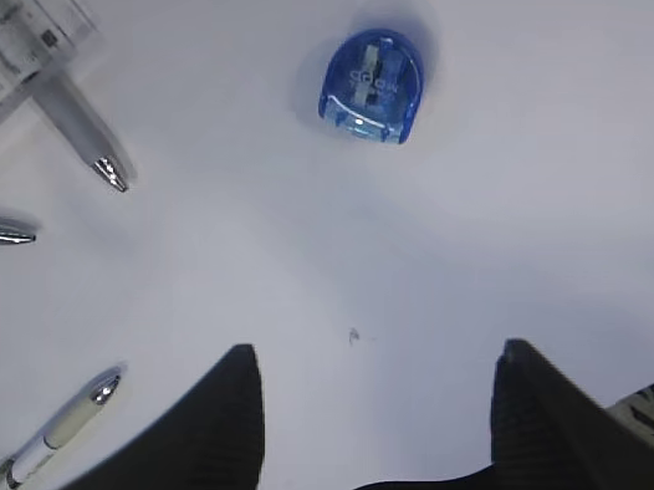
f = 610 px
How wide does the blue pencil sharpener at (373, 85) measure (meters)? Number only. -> 0.037
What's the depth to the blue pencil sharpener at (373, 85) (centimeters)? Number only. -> 22.2
